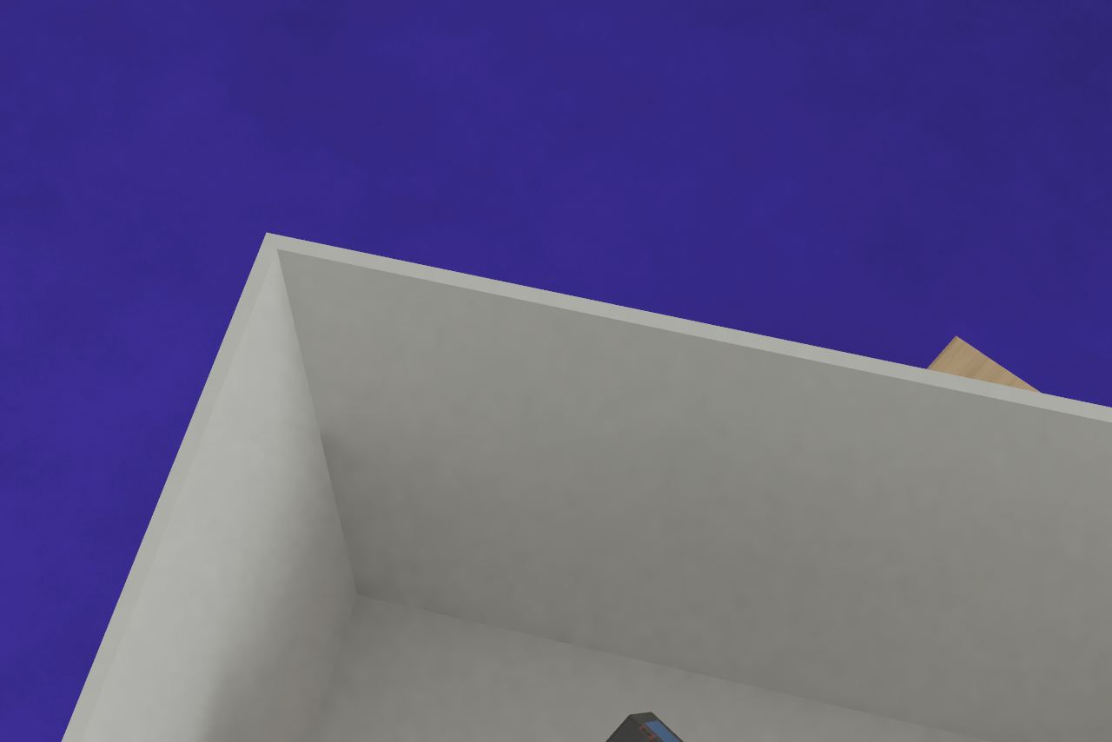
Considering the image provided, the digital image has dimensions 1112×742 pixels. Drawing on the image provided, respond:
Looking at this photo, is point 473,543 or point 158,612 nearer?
point 158,612

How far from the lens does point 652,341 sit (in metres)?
0.448

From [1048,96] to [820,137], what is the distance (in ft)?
0.332

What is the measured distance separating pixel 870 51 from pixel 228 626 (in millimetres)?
422

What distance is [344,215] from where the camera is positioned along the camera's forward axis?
0.730 meters

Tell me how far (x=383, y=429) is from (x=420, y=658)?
0.133m

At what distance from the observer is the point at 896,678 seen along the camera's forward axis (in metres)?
0.588

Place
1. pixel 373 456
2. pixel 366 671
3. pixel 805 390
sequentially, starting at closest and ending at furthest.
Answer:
pixel 805 390, pixel 373 456, pixel 366 671

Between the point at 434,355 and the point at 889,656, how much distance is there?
19.3 cm

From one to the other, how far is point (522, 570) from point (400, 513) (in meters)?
0.046

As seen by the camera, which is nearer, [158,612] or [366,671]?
[158,612]

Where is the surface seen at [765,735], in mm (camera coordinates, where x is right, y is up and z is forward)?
(72, -125, 615)

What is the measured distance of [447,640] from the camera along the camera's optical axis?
2.074 ft

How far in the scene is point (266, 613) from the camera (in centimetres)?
52.1

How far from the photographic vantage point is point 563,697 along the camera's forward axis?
2.039ft

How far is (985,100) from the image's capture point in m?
0.762

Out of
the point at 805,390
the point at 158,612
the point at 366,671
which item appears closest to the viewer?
the point at 158,612

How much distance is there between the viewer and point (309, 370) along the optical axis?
50.6 cm

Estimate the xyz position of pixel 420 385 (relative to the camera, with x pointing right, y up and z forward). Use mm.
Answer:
(-38, -4, 497)

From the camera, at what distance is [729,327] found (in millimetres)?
703

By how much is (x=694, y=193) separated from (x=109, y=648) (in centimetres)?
39.5

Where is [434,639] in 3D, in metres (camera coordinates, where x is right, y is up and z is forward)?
(-0.043, -0.095, 0.632)

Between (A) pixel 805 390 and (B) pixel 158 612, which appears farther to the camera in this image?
(A) pixel 805 390
